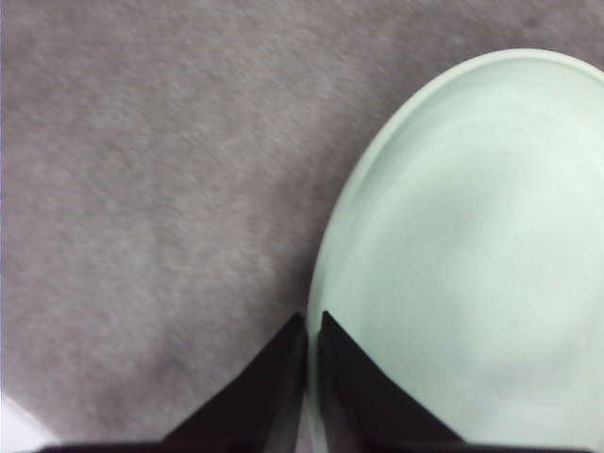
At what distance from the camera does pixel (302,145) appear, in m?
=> 0.164 meters
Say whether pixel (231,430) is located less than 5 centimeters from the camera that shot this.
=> No
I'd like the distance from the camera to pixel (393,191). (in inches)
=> 5.9 inches
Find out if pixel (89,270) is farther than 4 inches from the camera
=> Yes
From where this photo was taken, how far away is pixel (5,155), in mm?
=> 143 millimeters
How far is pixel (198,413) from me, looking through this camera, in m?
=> 0.074 meters
